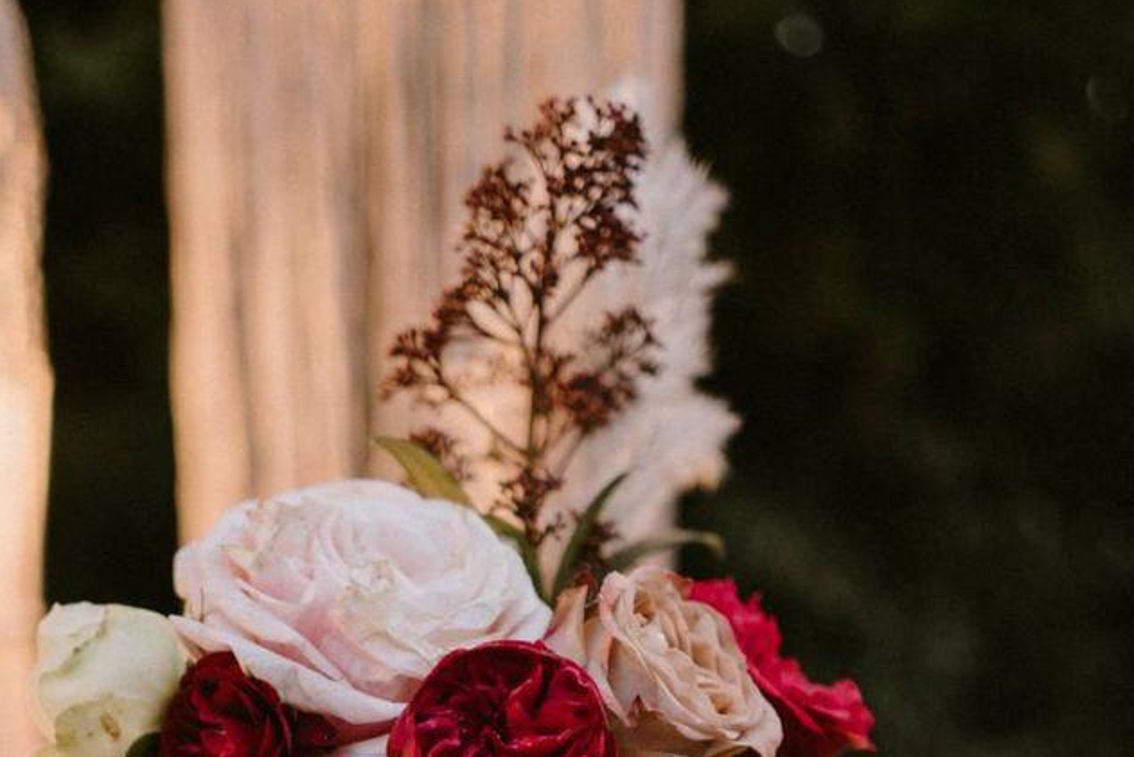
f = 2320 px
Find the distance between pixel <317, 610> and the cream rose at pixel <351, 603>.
0.4 inches
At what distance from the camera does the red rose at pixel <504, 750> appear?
20.0 inches
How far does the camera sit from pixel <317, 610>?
21.0 inches
